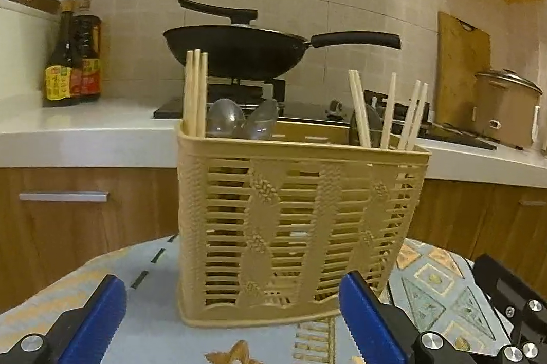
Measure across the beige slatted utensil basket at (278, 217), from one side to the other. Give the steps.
Physical size ≈ 16.5 cm
Edges: (303, 123), (303, 320)
Apparent size = 320 - 123 = 197 px
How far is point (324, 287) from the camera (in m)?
0.237
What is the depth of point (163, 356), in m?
0.200
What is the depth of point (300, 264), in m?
0.221
